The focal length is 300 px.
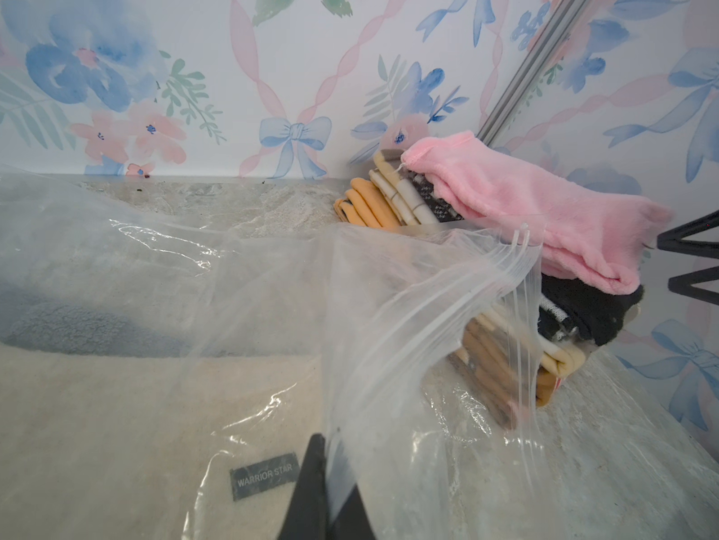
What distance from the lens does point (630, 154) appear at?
62.1 cm

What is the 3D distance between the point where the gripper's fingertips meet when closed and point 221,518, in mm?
159

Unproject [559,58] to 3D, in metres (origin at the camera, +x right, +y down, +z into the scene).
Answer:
(0.415, -0.415, 0.692)

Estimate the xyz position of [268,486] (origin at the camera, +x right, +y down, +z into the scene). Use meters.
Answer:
(-0.065, 0.144, 0.206)

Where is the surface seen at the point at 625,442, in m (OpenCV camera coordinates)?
(0.382, 0.234, 0.478)

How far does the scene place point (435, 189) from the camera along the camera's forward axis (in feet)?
1.572

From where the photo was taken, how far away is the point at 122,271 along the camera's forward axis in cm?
32.7

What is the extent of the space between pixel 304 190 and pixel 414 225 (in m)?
0.221

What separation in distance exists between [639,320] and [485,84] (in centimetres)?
54.5

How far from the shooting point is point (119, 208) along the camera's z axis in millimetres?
381

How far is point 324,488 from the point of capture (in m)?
0.070

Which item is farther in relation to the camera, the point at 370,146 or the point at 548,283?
the point at 370,146

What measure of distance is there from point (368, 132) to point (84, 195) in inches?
19.88

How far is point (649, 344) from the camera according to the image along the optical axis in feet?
2.050

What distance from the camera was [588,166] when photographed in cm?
67.2

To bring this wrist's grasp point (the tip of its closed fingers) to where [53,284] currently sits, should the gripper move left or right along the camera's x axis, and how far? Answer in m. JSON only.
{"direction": "left", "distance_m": 0.317}

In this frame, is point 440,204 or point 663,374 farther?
point 663,374

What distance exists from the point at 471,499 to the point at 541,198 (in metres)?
0.357

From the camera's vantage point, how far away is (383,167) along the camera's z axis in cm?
55.6

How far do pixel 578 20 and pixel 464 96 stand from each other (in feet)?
0.757

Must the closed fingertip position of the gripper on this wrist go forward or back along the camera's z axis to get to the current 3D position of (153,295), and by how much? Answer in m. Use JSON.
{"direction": "forward", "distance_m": 0.231}

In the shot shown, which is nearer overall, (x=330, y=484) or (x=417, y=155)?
(x=330, y=484)

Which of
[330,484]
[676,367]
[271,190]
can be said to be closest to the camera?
[330,484]

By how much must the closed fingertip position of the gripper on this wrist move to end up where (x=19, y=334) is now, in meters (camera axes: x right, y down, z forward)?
(-0.310, 0.005, 0.154)

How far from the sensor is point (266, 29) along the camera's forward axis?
16.70 inches

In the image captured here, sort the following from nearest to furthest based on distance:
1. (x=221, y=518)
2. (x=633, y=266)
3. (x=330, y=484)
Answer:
(x=330, y=484), (x=221, y=518), (x=633, y=266)

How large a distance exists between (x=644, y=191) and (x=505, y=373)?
46.3 centimetres
